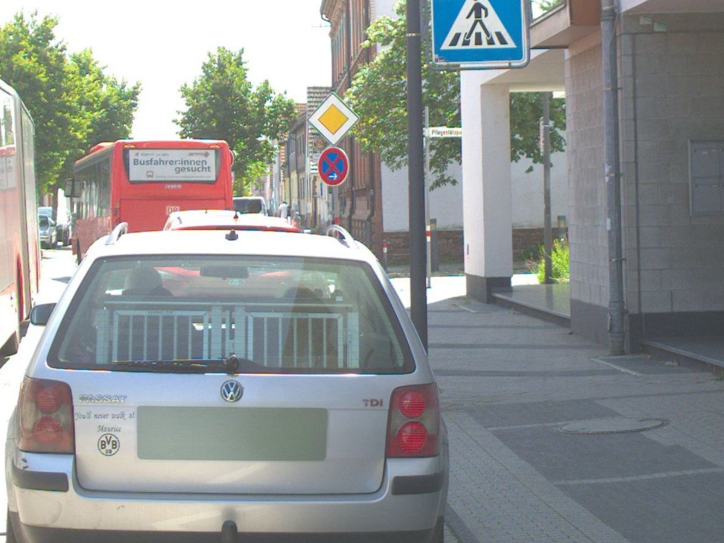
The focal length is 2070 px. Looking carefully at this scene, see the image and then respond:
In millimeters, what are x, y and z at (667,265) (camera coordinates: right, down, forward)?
(2863, -59, 19480)

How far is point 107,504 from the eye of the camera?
7.31 meters

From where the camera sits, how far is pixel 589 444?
13.3m

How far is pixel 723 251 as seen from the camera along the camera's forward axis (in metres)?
19.5

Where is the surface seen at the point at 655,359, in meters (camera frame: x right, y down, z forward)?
(2.67, 0.80, 18.90)

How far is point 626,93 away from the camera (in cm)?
1941

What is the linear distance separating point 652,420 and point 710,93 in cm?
606

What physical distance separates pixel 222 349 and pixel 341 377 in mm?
469

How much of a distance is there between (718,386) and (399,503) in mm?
9275

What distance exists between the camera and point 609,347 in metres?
20.8

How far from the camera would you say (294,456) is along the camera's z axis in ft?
24.3

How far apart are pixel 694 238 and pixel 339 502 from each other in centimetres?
1260

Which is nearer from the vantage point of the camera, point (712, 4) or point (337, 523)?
point (337, 523)

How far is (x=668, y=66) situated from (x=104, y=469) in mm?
12983

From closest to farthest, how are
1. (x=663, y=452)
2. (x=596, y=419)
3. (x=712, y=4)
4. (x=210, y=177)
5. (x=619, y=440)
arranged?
(x=663, y=452), (x=619, y=440), (x=596, y=419), (x=712, y=4), (x=210, y=177)

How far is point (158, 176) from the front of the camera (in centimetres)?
4166

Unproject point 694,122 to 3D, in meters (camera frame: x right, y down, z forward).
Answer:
(3.10, -1.39, 19.42)

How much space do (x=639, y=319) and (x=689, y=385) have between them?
3099 millimetres

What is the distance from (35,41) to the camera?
7629 cm

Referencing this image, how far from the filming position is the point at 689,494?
35.8 feet

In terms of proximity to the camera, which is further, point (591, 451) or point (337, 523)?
point (591, 451)

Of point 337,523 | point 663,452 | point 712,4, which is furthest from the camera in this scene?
point 712,4

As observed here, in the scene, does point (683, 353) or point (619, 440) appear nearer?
point (619, 440)
